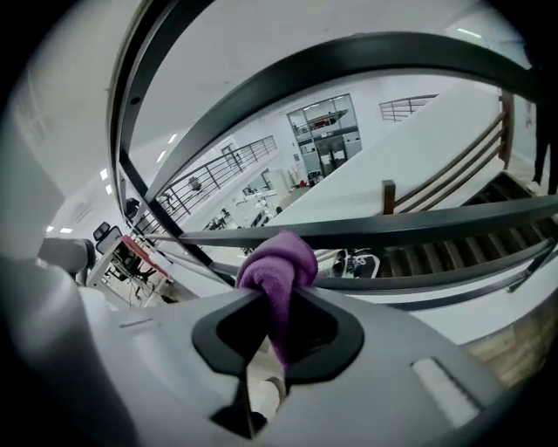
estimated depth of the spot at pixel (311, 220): 2.10 m
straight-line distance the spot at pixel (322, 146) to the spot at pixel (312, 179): 2.06 m
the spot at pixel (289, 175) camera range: 8.25 m
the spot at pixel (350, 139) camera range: 6.01 m
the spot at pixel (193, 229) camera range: 2.76 m
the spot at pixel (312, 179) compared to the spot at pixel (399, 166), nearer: The spot at pixel (399, 166)
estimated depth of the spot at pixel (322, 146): 6.77 m
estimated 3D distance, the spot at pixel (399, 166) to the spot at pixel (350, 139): 6.53 m
